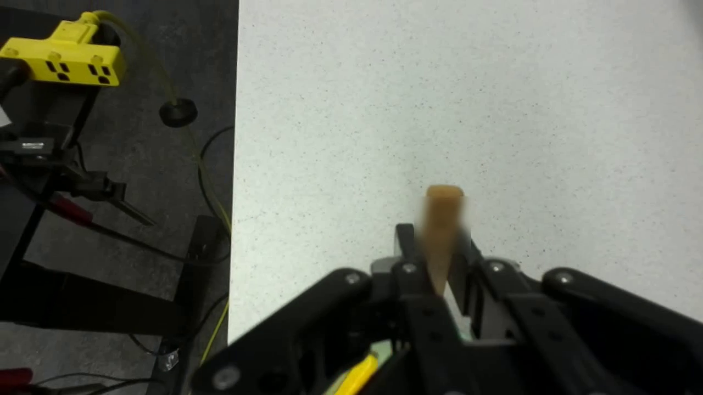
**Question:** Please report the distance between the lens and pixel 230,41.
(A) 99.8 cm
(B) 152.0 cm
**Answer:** (B)

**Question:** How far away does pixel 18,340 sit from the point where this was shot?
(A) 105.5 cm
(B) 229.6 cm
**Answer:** (A)

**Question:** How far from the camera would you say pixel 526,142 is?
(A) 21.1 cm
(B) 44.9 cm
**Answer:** (B)

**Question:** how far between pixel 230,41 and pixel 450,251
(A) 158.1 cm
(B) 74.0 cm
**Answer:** (A)

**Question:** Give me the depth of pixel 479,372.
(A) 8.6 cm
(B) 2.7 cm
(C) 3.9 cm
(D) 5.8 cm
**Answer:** (A)

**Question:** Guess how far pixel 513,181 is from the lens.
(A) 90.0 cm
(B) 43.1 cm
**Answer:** (B)

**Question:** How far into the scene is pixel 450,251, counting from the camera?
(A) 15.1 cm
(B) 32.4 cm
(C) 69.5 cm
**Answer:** (A)

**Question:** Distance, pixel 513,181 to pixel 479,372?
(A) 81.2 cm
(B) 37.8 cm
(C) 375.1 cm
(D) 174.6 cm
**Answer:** (B)

